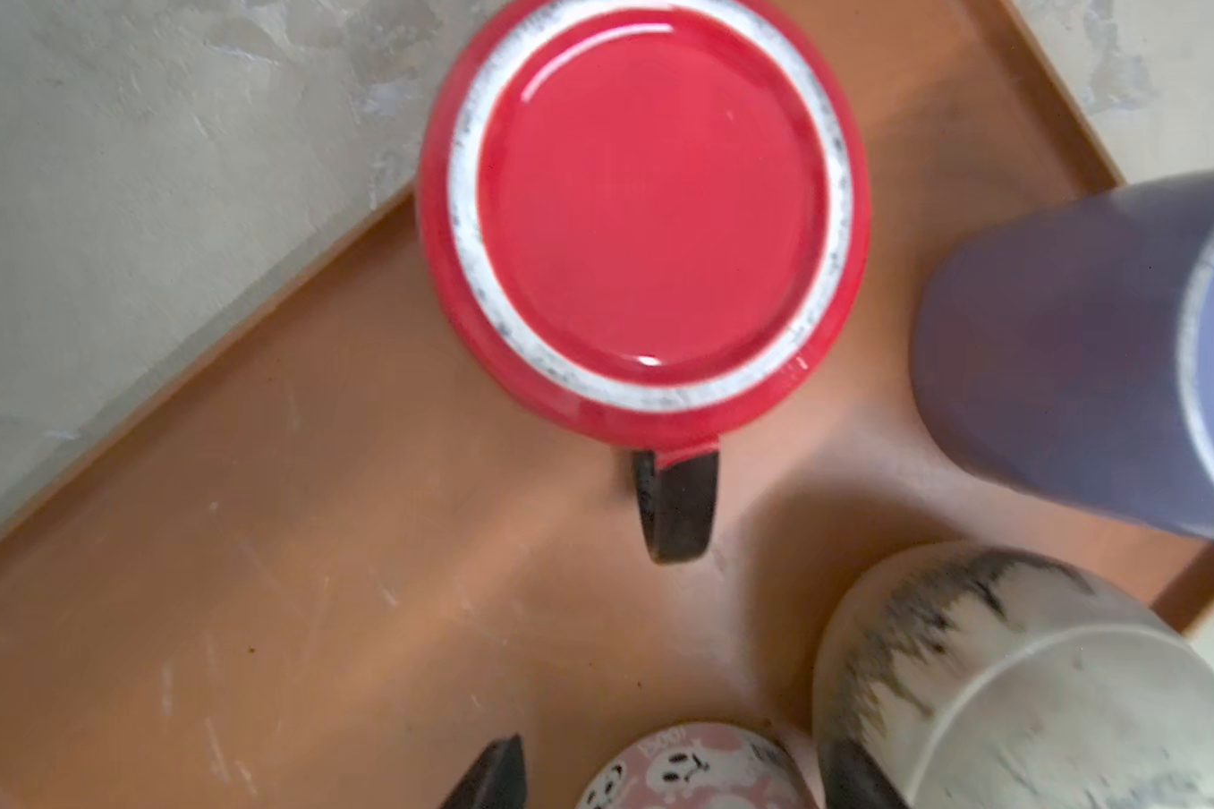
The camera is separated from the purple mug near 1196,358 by 119 millimetres.
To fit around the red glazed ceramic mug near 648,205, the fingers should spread 77 millimetres.
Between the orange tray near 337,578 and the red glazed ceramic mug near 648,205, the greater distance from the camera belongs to the orange tray.
